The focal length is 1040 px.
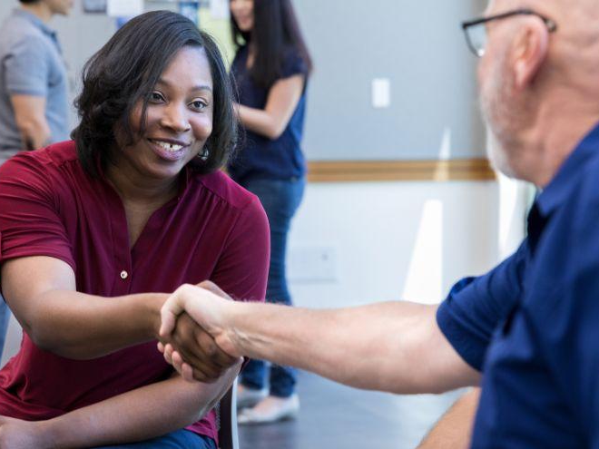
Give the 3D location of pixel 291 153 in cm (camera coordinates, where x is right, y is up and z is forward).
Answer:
(-3, 26, 374)

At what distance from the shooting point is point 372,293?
528cm

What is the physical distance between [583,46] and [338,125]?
415cm

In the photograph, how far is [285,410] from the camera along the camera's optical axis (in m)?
3.87

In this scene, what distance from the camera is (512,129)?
117cm

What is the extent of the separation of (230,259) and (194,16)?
11.1 feet

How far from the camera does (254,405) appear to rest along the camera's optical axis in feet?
13.1

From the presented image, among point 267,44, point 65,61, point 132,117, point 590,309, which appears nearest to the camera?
point 590,309

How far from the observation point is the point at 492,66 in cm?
118

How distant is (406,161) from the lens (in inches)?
209

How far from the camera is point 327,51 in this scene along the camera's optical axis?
515 cm

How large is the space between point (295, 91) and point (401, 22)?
1.77 metres

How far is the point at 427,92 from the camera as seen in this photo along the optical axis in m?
5.30

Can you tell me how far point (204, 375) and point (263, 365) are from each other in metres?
2.28

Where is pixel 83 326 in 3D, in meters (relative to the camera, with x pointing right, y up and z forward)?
(-0.34, -0.16, 1.63)

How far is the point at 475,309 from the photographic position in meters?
1.39

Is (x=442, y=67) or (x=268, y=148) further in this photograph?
(x=442, y=67)

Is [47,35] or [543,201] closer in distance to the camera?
[543,201]

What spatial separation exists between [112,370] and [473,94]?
3.85 meters

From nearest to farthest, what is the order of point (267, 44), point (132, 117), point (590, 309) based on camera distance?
point (590, 309) < point (132, 117) < point (267, 44)

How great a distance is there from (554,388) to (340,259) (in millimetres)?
4260

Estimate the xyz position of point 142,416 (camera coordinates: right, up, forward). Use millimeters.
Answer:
(-259, -319, 1716)

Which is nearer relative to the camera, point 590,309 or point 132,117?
point 590,309
